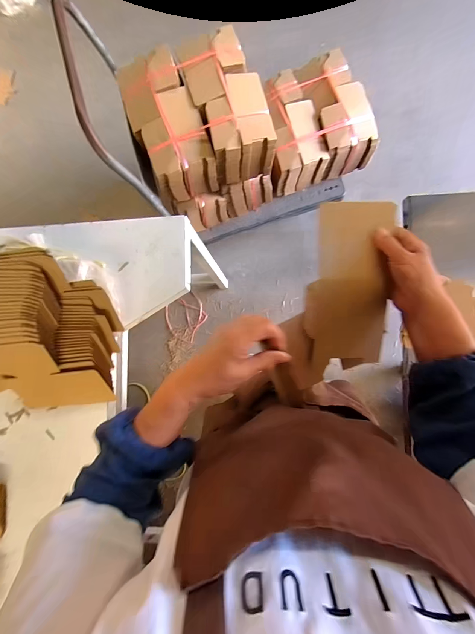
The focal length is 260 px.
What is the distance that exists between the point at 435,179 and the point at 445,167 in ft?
0.160

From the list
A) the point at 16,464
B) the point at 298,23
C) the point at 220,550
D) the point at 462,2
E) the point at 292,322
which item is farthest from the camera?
the point at 298,23

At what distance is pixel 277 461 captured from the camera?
0.727 feet

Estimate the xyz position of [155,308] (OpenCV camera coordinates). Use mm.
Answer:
(-196, -19, 625)

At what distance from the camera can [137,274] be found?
2.054 ft

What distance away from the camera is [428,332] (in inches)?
13.25

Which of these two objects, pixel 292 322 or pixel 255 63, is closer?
pixel 292 322

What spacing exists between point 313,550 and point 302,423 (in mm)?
121

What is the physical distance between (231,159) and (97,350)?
2.265ft

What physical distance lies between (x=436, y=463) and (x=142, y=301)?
59.0 centimetres

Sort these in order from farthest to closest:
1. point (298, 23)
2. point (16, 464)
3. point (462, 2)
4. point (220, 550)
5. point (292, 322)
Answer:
point (298, 23) → point (462, 2) → point (16, 464) → point (292, 322) → point (220, 550)

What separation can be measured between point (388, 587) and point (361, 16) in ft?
6.207

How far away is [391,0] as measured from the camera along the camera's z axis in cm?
113.8

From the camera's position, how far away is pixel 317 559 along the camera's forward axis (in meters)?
0.168

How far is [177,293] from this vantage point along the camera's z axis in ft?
2.052

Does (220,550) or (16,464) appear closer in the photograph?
(220,550)

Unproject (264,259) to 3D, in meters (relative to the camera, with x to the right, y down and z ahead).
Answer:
(0.129, -0.277, 1.275)

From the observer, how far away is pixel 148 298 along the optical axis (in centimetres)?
62.0

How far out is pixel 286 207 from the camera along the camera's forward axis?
45.27 inches

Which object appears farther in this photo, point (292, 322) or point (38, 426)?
point (38, 426)

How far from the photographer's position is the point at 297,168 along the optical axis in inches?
38.03

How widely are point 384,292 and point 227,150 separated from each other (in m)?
0.670

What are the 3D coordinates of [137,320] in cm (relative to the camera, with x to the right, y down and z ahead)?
(-23.4, 0.9, 61.2)
